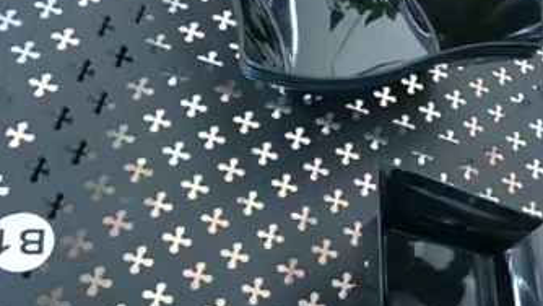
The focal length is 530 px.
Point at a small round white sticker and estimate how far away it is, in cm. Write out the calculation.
Position in the image: (20, 235)
Endpoints: (19, 214), (19, 272)
Size in pixels = 272 - 214 = 58 px
Actual size ~ 1.5 cm
Depth = focal length * actual size / size in pixels = 530 * 1.5 / 58 = 13.7 cm
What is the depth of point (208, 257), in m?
0.142
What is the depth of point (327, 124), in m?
0.164
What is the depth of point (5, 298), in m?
0.127
